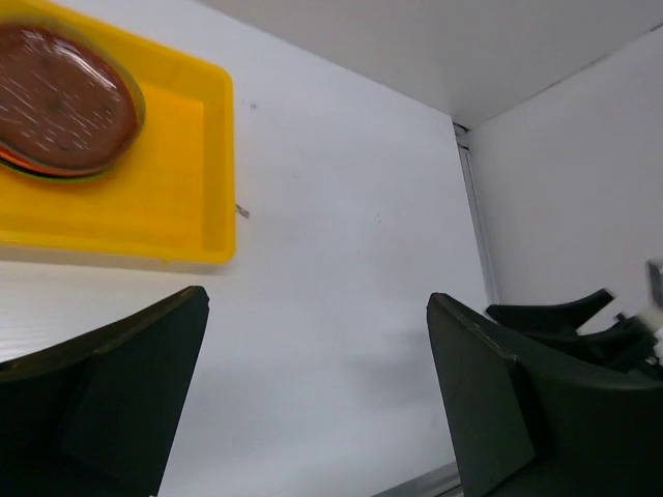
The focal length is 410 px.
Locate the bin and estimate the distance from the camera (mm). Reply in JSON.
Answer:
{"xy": [176, 207], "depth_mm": 468}

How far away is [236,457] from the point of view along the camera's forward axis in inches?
17.50

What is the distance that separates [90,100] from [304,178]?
0.292 m

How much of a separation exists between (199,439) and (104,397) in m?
0.389

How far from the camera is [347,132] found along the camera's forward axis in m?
0.692

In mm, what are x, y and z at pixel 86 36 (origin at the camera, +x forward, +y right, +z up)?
(403, -246, 216)

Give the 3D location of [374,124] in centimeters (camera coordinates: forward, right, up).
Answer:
(74.3, 7.8, 23.3)

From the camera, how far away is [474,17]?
649mm

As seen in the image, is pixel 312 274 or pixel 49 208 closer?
pixel 49 208

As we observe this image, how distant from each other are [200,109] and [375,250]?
1.092 ft

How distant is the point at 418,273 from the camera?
720 mm

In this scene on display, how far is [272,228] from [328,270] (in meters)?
0.104

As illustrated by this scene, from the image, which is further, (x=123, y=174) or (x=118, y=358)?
(x=123, y=174)

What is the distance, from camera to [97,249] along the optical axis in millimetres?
354

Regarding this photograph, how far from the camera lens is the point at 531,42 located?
71.8cm

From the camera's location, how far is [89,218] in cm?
40.7

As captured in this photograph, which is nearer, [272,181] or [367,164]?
[272,181]

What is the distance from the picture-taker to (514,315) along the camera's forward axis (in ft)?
1.408
